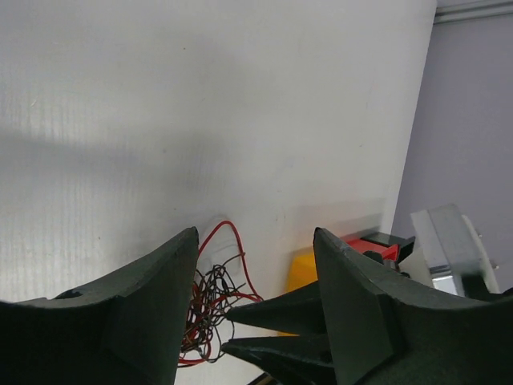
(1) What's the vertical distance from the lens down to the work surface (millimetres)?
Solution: 225
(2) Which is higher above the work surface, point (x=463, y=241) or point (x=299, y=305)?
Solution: point (x=463, y=241)
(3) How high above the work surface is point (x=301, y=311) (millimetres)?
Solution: 125
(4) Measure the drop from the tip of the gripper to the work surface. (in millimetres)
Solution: 134
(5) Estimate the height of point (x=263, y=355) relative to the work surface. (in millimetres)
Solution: 118
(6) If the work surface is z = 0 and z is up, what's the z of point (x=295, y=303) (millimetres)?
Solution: 121
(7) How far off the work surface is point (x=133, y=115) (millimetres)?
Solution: 0
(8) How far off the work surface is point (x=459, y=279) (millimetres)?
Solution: 213
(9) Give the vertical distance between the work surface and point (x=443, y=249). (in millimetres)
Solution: 203
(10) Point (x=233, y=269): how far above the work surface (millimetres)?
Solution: 0
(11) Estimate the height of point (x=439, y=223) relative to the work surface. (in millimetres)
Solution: 197
